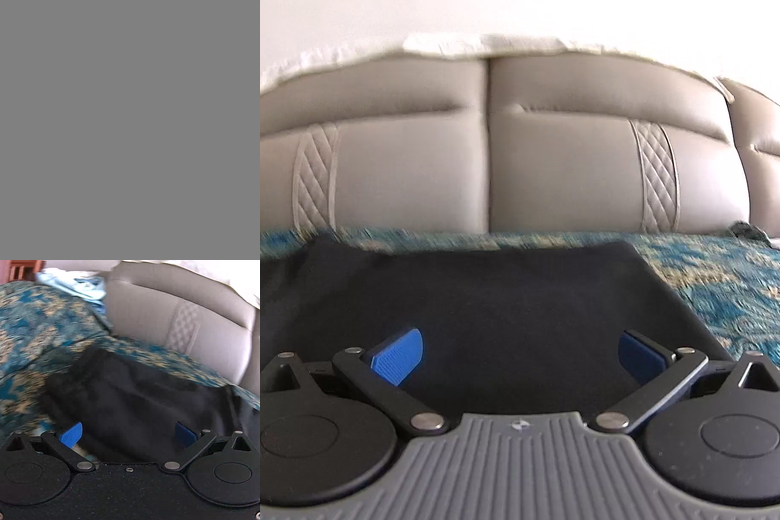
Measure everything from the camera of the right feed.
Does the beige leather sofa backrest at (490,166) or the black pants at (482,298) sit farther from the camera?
Looks like the beige leather sofa backrest.
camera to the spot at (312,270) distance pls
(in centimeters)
23.2 centimeters, roughly.
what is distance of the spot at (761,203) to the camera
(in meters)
Somewhere near 0.653 meters.
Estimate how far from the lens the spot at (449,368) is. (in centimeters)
About 16.8 centimeters.
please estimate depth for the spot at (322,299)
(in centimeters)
I'd estimate 21.4 centimeters.
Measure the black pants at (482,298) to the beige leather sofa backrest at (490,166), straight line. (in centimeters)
Looks like 38.7 centimeters.
